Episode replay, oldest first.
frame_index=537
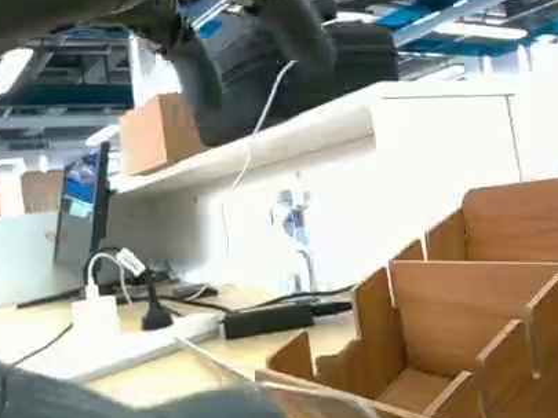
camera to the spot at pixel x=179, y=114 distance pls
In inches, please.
The depth is 38.3 inches.
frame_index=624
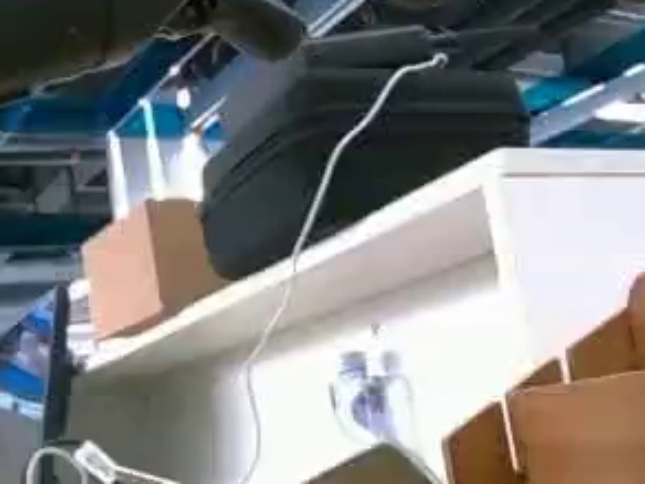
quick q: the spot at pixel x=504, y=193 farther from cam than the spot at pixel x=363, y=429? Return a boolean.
false
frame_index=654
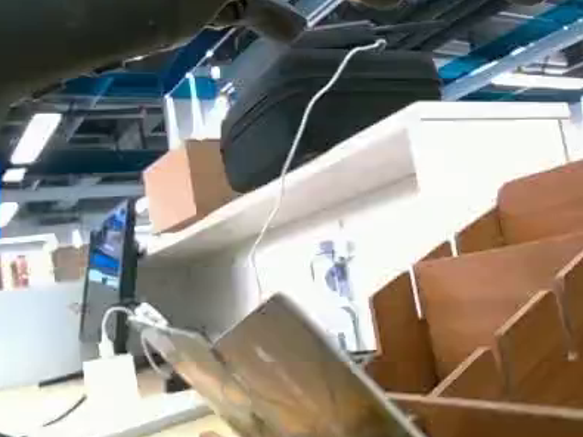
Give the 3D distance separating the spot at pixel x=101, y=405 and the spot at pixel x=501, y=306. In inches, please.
That's roughly 19.9 inches.
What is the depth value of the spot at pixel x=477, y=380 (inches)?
I'd estimate 5.6 inches.
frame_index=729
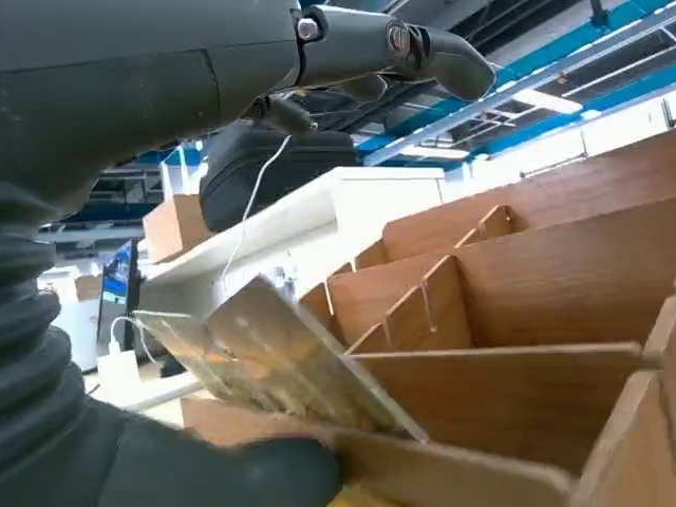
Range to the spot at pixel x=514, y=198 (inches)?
Estimated at 8.4 inches.
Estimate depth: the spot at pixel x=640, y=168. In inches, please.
Maybe 6.6 inches.
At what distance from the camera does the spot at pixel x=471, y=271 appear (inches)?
7.3 inches or so.
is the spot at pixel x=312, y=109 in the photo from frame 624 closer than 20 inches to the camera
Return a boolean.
false
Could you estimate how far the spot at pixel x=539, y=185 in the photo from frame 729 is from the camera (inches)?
It's 8.0 inches away.
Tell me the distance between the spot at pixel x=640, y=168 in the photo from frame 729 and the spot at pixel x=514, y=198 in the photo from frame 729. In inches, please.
Roughly 2.3 inches.
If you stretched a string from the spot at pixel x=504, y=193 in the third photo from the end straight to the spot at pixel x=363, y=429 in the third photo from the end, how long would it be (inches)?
My estimate is 19.1 inches.
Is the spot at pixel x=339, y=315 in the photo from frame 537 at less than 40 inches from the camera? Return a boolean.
true
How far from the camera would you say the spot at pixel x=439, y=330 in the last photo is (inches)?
7.4 inches or so.
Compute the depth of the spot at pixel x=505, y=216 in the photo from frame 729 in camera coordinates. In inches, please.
About 8.6 inches.
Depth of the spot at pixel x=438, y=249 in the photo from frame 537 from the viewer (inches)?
11.4 inches, roughly.
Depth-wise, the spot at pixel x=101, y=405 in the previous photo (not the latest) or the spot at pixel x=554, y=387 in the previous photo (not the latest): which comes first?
That would be the spot at pixel x=554, y=387 in the previous photo (not the latest).
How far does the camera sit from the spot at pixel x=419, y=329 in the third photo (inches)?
About 10.1 inches.
